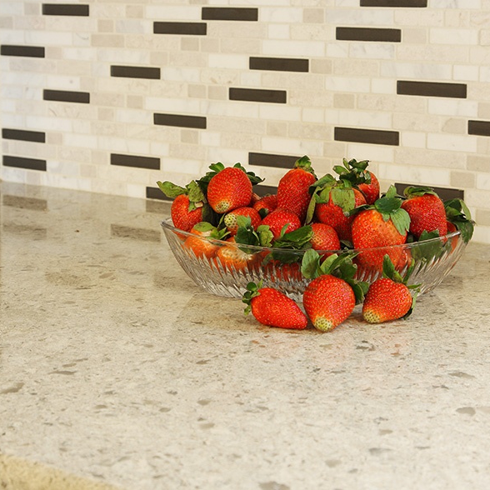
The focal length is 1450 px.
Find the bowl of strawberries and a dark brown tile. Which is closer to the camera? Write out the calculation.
Bowl of strawberries: pixel (312, 231), depth ≈ 109.0 cm
Dark brown tile: pixel (366, 136), depth ≈ 139.2 cm
Depths: 109.0 < 139.2
Closer: bowl of strawberries
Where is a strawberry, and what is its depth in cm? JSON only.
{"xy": [381, 231], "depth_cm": 109.8}
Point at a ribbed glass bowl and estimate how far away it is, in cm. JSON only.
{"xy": [291, 273], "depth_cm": 110.5}
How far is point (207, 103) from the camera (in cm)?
148.5
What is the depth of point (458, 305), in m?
1.16
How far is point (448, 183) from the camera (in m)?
1.36
